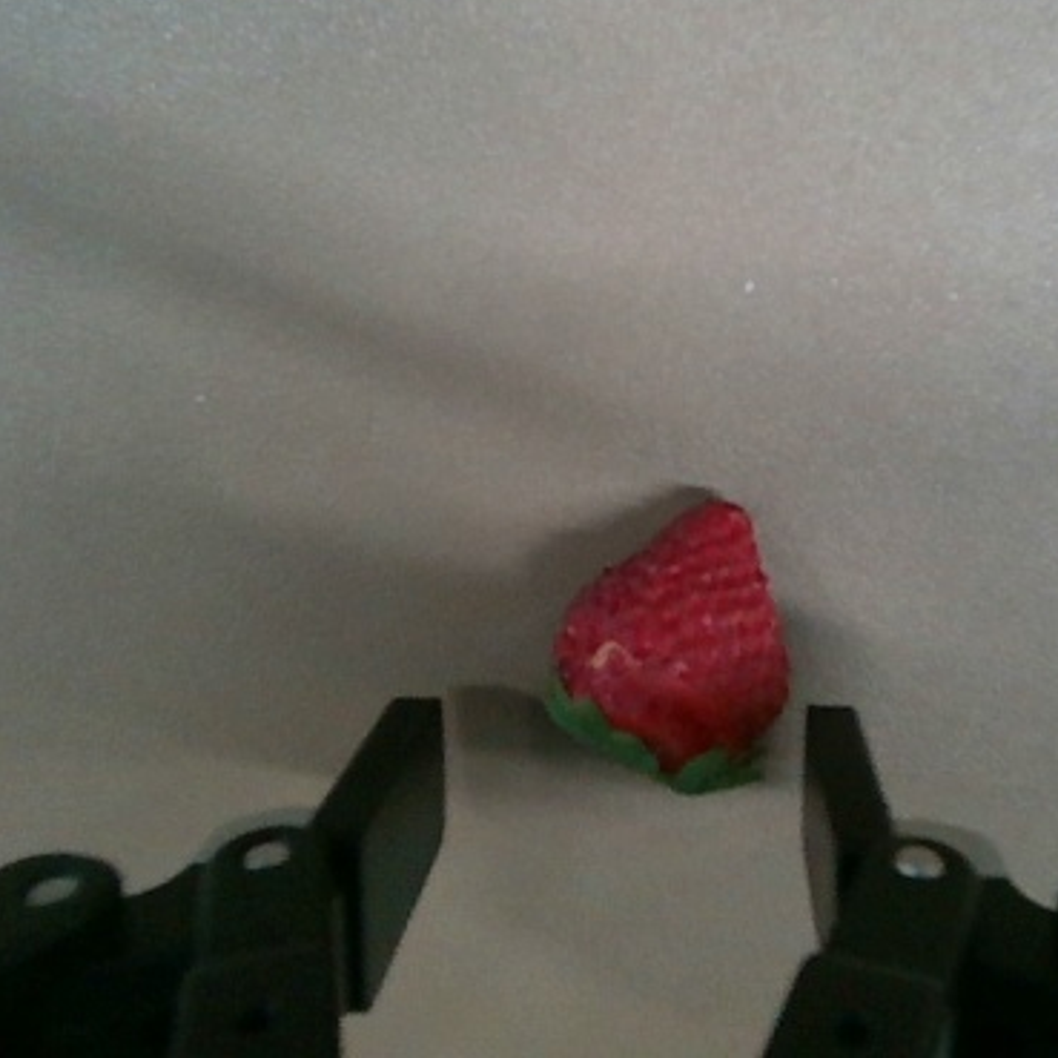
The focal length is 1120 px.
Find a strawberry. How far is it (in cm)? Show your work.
Pixel: (672, 669)
Endpoints: (634, 763), (736, 504)
Size in pixels = √((736 − 634)² + (763 − 504)²) = 278 px
Actual size ≈ 3.7 cm
Depth = focal length × actual size / size in pixels = 1120 × 3.7 / 278 = 14.9 cm
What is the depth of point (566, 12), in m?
0.14
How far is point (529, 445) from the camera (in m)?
0.15
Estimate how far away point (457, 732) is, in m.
0.16
